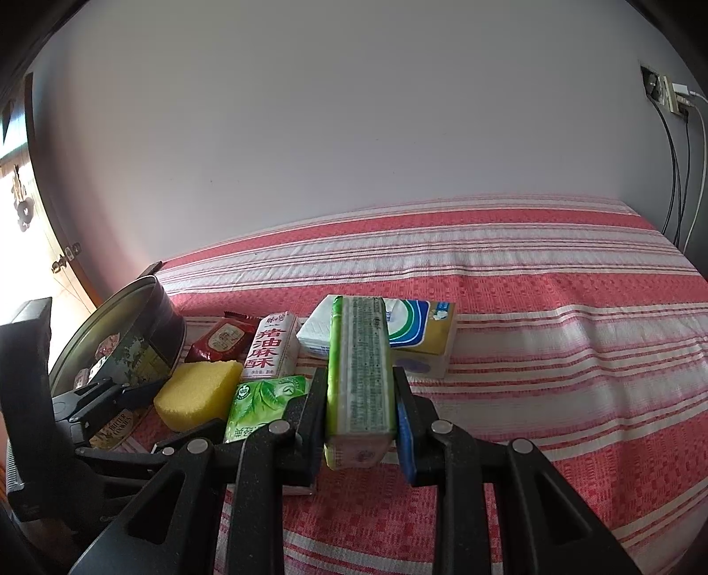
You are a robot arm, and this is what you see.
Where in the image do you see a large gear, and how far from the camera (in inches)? I can't see the large gear here.
